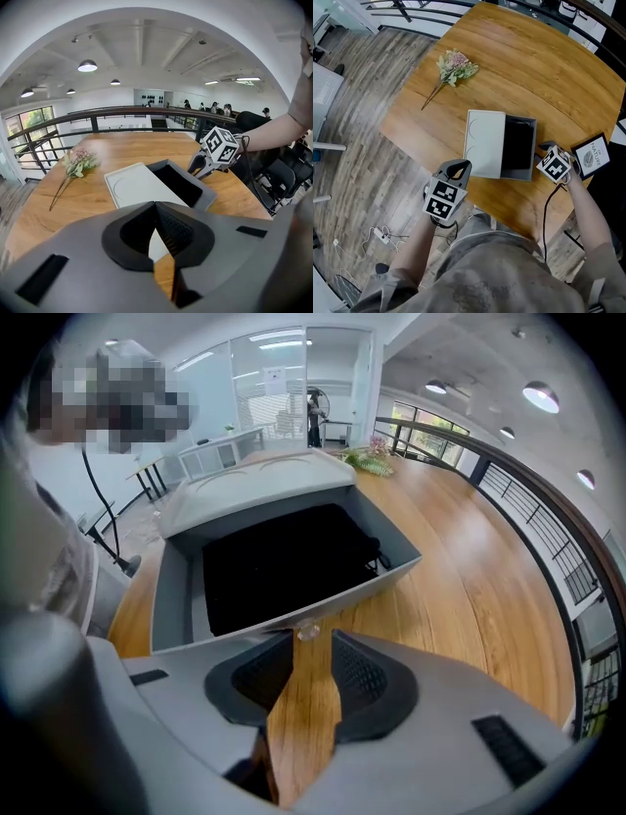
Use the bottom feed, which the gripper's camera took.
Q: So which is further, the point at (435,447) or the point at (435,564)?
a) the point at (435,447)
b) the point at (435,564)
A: a) the point at (435,447)
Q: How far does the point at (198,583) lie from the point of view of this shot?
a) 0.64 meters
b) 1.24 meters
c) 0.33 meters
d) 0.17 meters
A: d) 0.17 meters
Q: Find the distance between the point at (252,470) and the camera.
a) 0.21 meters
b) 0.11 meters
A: a) 0.21 meters
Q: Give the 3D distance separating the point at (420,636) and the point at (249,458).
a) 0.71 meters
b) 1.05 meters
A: a) 0.71 meters
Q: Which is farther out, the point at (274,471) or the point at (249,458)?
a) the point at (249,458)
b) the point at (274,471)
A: a) the point at (249,458)
